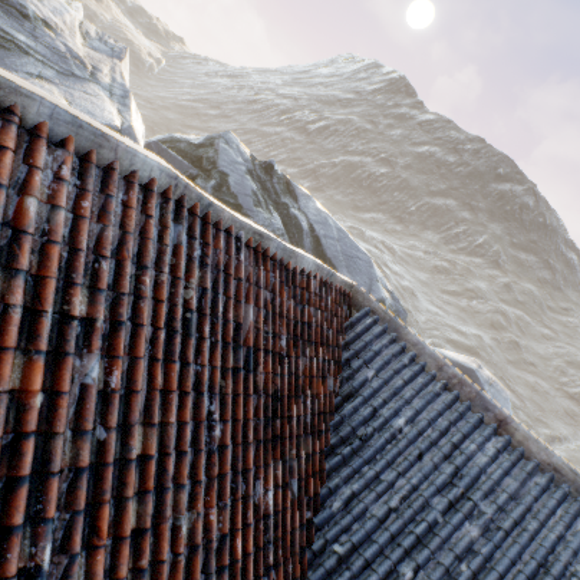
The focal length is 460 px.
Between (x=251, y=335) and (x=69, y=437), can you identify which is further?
(x=251, y=335)

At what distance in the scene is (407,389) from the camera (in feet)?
21.2

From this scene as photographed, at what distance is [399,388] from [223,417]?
10.4ft

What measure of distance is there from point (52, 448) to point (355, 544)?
3.84 m

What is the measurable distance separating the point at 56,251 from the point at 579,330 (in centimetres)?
8997

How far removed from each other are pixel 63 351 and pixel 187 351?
1118 mm

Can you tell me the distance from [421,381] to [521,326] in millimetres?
69947

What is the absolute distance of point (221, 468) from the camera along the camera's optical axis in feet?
12.9

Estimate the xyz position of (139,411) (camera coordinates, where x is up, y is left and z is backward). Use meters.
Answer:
(-0.83, 1.04, -3.18)

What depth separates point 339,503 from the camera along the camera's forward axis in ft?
18.0

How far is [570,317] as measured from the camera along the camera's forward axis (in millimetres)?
82200

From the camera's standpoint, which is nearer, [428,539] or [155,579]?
[155,579]

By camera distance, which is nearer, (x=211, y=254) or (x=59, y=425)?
(x=59, y=425)

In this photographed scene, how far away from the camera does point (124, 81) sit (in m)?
18.5

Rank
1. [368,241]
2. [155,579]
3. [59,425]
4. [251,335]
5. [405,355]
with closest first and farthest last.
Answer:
1. [59,425]
2. [155,579]
3. [251,335]
4. [405,355]
5. [368,241]

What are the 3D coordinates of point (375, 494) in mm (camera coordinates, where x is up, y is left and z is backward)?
(-2339, -968, -5573)

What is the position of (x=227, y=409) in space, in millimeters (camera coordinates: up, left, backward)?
(-1028, 553, -4057)

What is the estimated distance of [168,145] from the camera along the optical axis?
2440cm

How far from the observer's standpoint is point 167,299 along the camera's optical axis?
11.6ft

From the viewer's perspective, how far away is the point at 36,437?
251cm

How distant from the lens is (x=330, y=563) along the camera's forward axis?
5.09 m

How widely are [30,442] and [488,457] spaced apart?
5.27m

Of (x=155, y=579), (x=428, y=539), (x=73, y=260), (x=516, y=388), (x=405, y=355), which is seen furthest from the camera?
(x=516, y=388)
